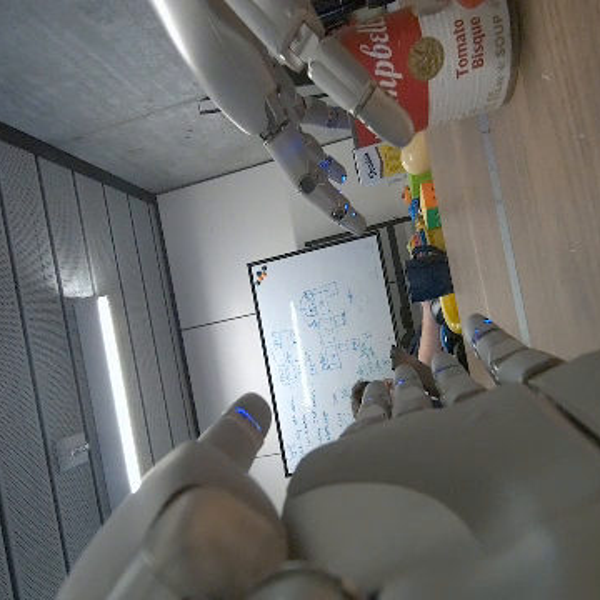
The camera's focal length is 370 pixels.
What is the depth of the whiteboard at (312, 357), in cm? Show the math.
True size ≈ 71.8 cm
Endpoints: (267, 366), (392, 343)
Apparent size = √((392 - 267)² + (366 - 343)²) = 127 px
Distance = focal length × true size / apparent size = 370 × 71.8 / 127 = 209.2 cm
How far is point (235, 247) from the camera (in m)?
2.378
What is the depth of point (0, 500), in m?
1.289
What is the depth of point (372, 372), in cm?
200.6
